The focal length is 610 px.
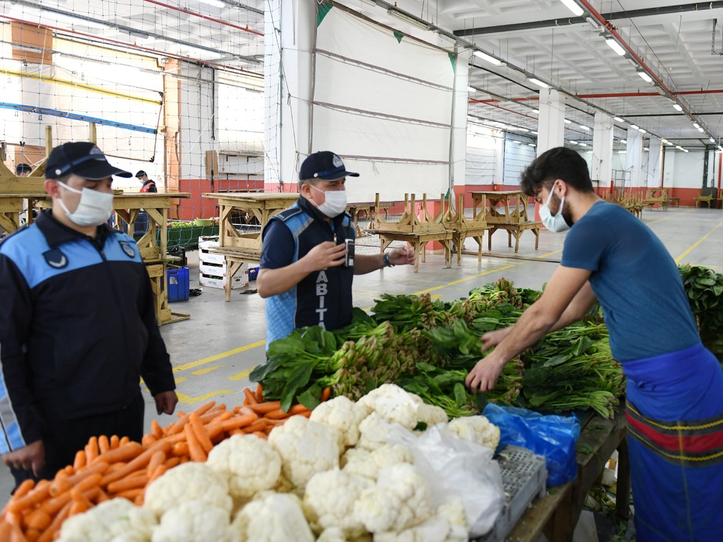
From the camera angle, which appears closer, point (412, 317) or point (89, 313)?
point (89, 313)

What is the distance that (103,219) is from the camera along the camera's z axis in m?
2.37

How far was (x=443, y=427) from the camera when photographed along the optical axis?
2.08 metres

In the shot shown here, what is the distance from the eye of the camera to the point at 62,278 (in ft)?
7.35

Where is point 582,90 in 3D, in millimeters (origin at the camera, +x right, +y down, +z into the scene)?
(9143, -7453, 24750)

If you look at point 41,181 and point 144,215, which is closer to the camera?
point 41,181

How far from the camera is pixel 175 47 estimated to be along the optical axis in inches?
728

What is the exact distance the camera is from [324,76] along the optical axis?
10.9 meters

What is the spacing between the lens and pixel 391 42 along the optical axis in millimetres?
12590

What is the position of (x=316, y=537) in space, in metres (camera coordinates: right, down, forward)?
(-0.12, 0.71, 1.62)

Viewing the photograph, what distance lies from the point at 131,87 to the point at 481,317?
16.4 m

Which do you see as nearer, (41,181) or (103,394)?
(103,394)

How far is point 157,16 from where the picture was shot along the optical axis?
15137 mm

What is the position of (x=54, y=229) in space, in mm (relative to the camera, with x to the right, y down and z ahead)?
(-1137, -154, 2271)

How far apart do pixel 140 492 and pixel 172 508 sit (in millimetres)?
247

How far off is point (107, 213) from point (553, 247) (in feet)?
51.5

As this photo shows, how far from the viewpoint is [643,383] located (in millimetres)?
2487

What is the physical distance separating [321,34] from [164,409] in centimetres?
925

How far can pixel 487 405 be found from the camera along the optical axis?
261cm

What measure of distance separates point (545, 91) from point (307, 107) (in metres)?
13.4

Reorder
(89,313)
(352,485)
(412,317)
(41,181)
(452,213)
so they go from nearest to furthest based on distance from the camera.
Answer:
(352,485) → (89,313) → (412,317) → (41,181) → (452,213)

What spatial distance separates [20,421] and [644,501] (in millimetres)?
2510

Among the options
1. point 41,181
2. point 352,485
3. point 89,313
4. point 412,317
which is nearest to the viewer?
point 352,485
